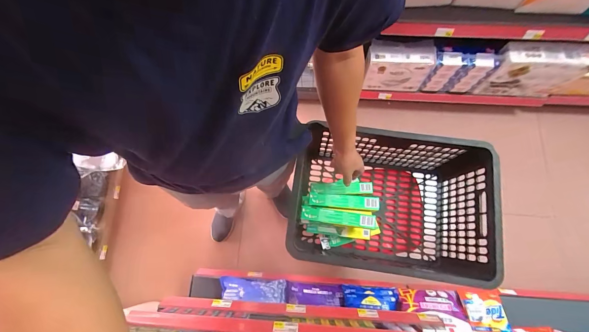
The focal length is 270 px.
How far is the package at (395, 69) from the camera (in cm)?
119.3
